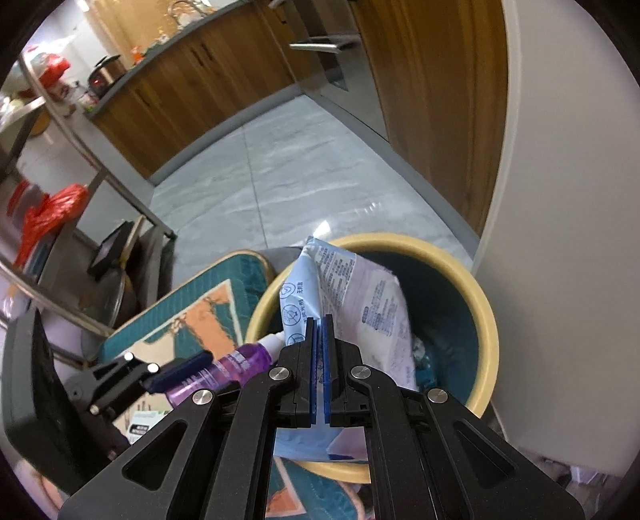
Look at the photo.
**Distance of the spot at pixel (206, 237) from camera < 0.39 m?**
No.

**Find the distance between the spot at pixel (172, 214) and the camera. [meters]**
Around 1.050 m.

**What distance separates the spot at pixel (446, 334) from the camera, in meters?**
Around 0.273 m.

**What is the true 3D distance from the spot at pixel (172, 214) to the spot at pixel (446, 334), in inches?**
Around 48.5 in.

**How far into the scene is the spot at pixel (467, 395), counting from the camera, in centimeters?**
Around 17.3 cm.

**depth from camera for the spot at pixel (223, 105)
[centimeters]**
Around 117.1 cm.

